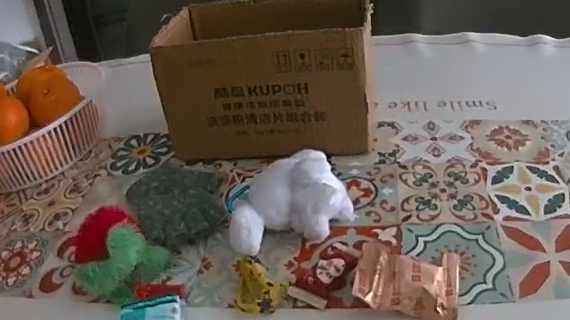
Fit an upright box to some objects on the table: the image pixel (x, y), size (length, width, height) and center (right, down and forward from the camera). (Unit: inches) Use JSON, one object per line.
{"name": "yellow toy", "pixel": [257, 293], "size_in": [1.7, 1.7, 1.1], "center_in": [-0.9, 4.2, 16.3]}

